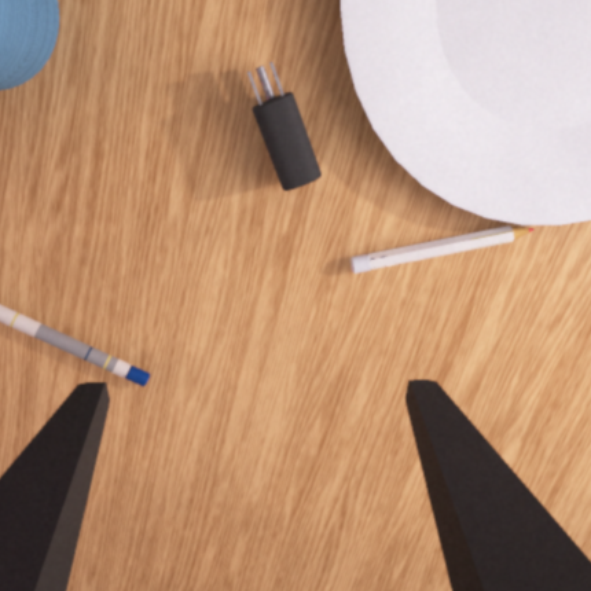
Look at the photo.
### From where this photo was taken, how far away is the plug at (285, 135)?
326 mm

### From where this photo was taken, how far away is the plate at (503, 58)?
345 mm

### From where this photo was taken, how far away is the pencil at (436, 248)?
376 mm

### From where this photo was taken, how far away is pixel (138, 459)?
427 mm

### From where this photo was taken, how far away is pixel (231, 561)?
466 mm

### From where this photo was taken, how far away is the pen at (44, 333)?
377 mm

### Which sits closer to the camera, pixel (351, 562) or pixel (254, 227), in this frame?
pixel (254, 227)

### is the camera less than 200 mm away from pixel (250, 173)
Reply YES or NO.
NO

